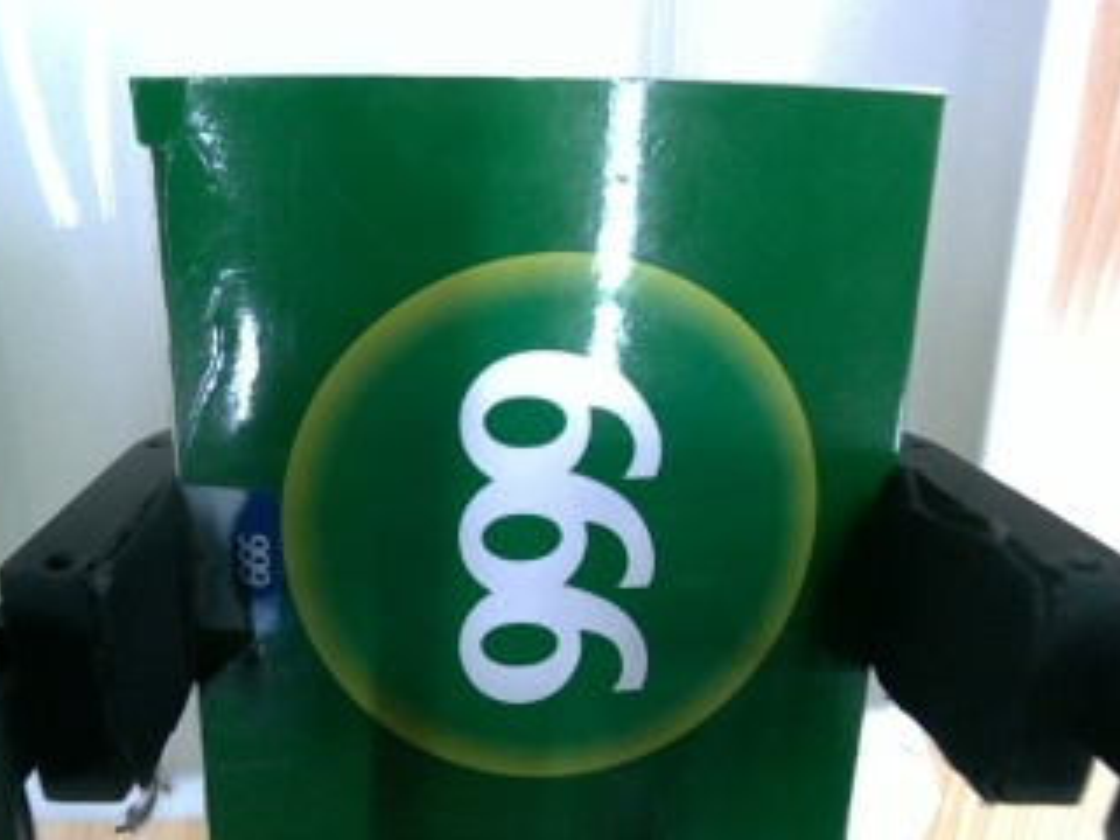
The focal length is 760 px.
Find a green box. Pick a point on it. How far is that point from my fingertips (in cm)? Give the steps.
Where the fingertips would meet: pixel (524, 463), depth ≈ 11.2 cm
Green box: pixel (540, 292), depth ≈ 7.3 cm
Forward = object depth - fingertip depth = 7.3 - 11.2 = -3.9 cm
Right of the fingertips ≈ -0.1 cm
Down from the fingertips ≈ -1.9 cm
Distance = sqrt(forward^2 + right^2 + down^2) = sqrt((-3.9)^2 + (-0.1)^2 + (-1.9)^2) = 4.3 cm
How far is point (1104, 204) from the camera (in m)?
0.259
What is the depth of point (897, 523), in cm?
8.0
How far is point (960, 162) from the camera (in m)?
0.250
